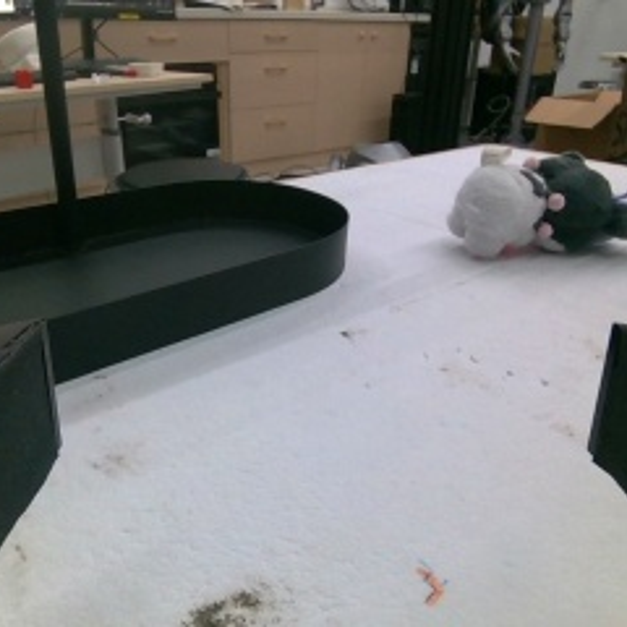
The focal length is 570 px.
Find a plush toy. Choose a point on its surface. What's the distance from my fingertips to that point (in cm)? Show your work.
Where the fingertips would meet: pixel (315, 350), depth: about 11.4 cm
Plush toy: pixel (544, 202), depth: about 34.1 cm
Ahead = object depth - fingertip depth = 34.1 - 11.4 = 22.7 cm
Right of the fingertips: about 15.8 cm
Down from the fingertips: about -7.4 cm
Total distance = sqrt(ahead^2 + right^2 + down^2) = sqrt(22.7^2 + 15.8^2 + (-7.4)^2) = 28.6 cm
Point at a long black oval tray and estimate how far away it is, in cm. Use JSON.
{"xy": [171, 259], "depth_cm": 35.5}
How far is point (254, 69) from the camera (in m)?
2.882
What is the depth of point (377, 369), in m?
0.246
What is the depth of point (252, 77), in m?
2.893
